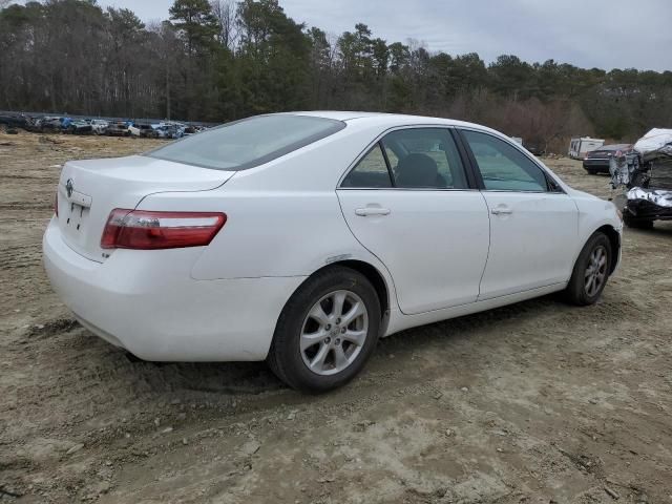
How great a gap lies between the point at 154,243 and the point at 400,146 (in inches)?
66.3

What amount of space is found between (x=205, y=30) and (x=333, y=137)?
84.4 metres

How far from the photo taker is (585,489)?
8.40 ft

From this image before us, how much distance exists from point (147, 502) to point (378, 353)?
1.89 meters

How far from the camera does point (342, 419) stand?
9.83ft

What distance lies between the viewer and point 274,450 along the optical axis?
2.70m

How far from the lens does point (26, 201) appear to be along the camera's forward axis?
31.6ft

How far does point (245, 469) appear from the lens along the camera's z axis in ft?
8.36

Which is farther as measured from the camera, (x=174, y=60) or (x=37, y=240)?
(x=174, y=60)

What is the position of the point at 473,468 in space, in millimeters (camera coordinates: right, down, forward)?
(633, 1001, 2646)

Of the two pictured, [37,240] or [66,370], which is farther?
[37,240]

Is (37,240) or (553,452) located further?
(37,240)

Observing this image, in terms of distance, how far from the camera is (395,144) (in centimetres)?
352

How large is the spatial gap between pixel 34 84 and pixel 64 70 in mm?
4275

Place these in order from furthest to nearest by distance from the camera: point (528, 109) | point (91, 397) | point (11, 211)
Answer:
point (528, 109) > point (11, 211) > point (91, 397)

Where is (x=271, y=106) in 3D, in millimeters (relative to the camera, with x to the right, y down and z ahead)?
(-8464, -19062, 75125)

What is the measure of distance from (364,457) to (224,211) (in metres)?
1.32

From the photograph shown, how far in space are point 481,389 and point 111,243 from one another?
2234 millimetres

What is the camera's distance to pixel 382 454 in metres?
2.71

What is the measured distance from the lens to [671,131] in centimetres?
1066

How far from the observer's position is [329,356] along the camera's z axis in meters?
3.20

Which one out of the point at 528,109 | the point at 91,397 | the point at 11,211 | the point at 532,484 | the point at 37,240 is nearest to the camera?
the point at 532,484

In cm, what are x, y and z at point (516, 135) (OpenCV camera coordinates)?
(2243, -1445, 7138)
